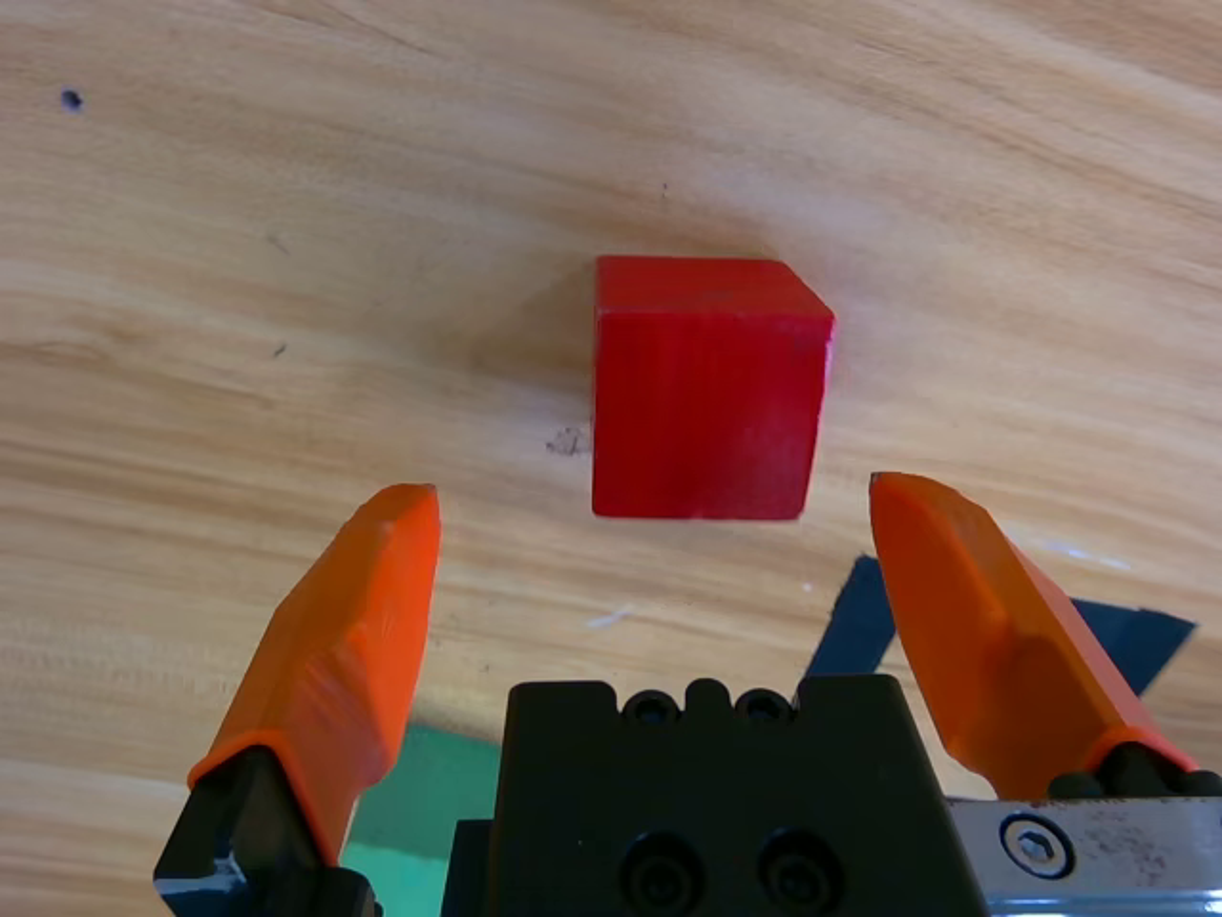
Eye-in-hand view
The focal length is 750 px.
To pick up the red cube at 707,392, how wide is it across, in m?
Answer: Looks like 0.039 m.
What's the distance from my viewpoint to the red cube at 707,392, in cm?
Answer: Around 12.9 cm.
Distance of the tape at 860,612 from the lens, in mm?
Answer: The camera is 204 mm from the tape at 860,612.
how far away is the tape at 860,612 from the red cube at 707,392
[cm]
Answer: Just about 10.5 cm.
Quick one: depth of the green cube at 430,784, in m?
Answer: Roughly 0.207 m from the viewpoint.
